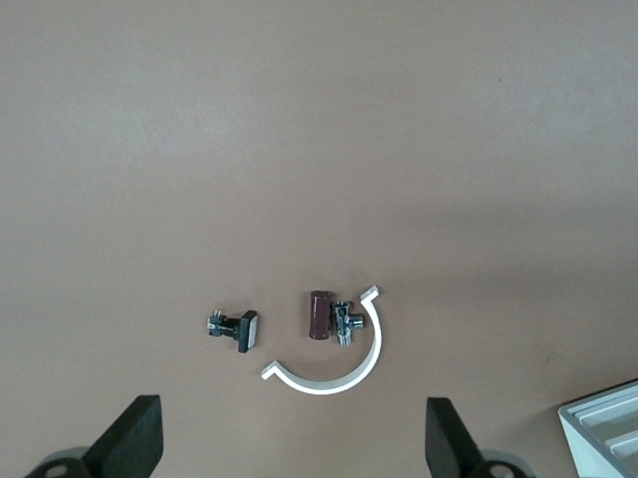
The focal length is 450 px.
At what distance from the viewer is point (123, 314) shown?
0.620 meters

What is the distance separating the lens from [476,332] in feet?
2.027

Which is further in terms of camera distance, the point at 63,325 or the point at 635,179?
the point at 63,325

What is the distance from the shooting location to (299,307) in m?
0.614

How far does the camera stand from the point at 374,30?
553 mm

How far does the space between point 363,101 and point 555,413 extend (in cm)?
52.1

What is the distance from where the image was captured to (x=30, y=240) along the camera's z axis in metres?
0.603

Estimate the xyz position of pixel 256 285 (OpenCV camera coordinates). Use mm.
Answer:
(-85, 63, 610)

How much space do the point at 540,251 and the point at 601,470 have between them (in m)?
0.283

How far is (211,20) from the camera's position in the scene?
55.3 cm

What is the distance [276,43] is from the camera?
55.6 cm

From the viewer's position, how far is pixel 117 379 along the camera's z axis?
0.636 m

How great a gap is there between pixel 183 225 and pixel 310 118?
0.217 m

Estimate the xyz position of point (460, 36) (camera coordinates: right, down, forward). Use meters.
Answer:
(0.173, -0.248, 0.553)

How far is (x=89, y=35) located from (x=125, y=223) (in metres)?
0.236

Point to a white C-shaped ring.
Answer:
(347,381)

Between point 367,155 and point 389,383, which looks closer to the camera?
point 367,155
